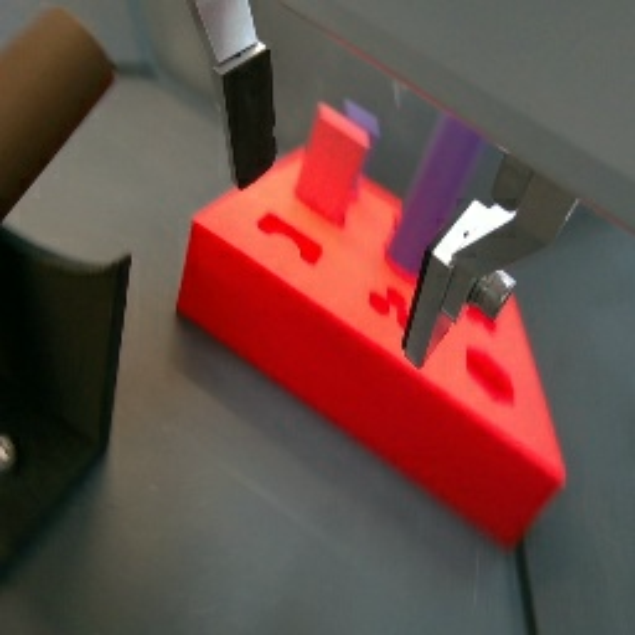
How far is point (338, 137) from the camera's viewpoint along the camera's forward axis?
281mm

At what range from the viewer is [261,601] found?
15.4cm

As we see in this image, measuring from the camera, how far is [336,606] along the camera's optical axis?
165 mm

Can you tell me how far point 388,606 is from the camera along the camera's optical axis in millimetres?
174

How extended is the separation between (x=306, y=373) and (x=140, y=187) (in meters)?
0.20

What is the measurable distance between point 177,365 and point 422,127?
40.2cm

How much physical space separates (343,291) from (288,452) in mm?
78

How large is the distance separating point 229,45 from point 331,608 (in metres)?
0.17

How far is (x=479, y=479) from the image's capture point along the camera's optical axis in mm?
216

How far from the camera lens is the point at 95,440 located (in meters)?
0.16

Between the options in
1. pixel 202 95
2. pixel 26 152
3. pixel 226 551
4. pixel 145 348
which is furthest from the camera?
pixel 202 95

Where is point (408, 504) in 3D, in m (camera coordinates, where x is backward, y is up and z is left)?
(-0.217, -0.079, -0.055)

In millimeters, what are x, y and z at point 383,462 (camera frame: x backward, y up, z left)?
(-231, -65, -44)

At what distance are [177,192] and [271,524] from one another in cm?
24.7

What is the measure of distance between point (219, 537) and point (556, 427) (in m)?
0.24

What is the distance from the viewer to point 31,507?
0.14 m

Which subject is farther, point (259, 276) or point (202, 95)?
point (202, 95)

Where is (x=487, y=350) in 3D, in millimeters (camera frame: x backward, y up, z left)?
(-262, -17, -120)

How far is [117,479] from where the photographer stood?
162 mm

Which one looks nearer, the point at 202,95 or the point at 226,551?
the point at 226,551

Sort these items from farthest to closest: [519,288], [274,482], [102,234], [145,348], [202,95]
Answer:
1. [202,95]
2. [519,288]
3. [102,234]
4. [145,348]
5. [274,482]

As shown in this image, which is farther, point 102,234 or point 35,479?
point 102,234

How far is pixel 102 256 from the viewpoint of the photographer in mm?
249
